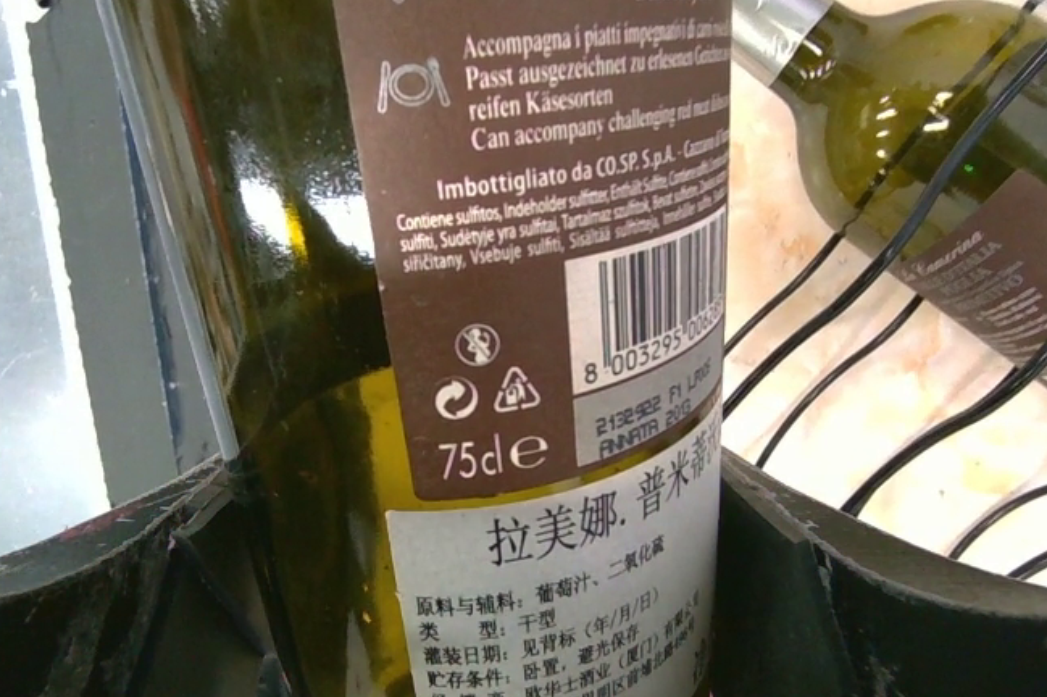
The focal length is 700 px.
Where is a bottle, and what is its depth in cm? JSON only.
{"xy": [436, 136], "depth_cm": 6.5}
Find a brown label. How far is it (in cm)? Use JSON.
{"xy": [1001, 271], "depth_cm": 18.5}
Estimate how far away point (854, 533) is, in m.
0.09
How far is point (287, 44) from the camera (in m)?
0.06
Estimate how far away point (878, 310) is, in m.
0.27
